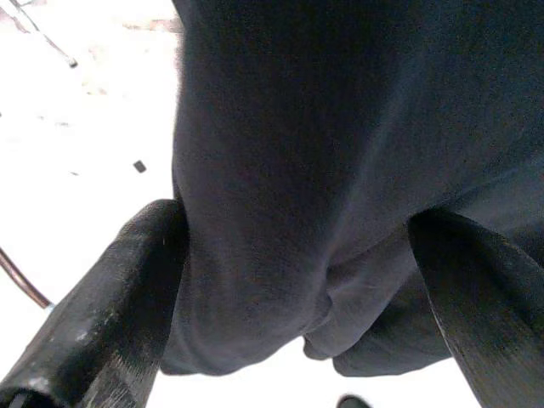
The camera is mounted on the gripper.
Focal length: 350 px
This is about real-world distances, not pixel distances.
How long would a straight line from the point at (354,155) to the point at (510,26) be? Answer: 3.4 cm.
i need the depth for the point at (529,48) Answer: 6.1 cm.
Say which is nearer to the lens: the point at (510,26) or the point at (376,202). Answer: The point at (510,26).
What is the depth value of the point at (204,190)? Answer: 7.3 cm.
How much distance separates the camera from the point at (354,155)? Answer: 6.2 cm.
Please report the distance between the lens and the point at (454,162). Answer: 7.9 cm.
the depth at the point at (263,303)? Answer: 9.5 cm.
